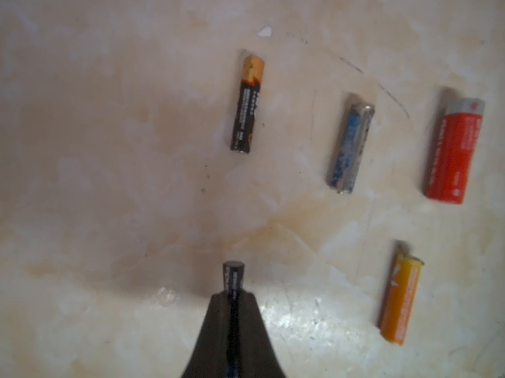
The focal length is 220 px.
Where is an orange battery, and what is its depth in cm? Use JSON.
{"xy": [407, 268], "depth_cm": 10.9}
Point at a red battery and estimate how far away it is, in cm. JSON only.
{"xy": [461, 123], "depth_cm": 10.4}
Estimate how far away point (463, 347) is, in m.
0.12
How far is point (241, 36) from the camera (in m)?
0.11
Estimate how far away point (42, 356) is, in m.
0.12
